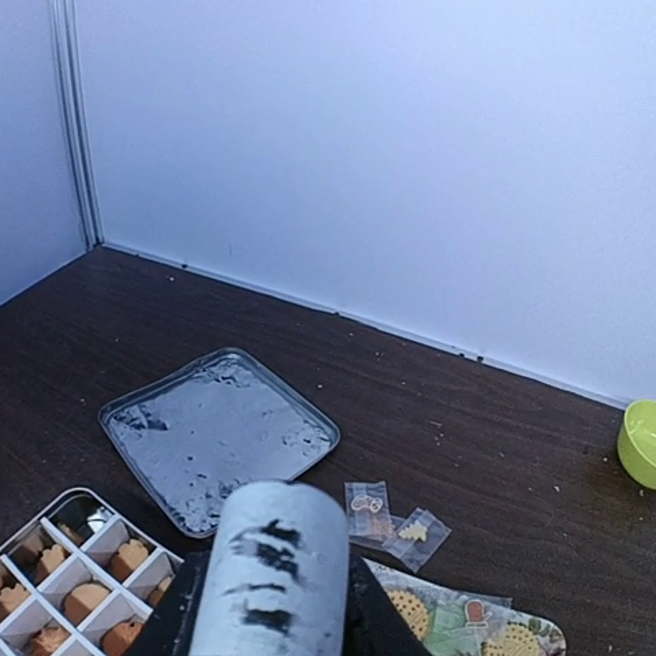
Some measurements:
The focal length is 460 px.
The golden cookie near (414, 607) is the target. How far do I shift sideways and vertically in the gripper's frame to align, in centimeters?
10.4 centimeters to the right, 21.3 centimeters down.
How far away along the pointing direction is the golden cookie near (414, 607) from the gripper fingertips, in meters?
About 0.114 meters.
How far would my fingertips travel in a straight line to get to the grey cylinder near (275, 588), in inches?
About 1.3 inches.
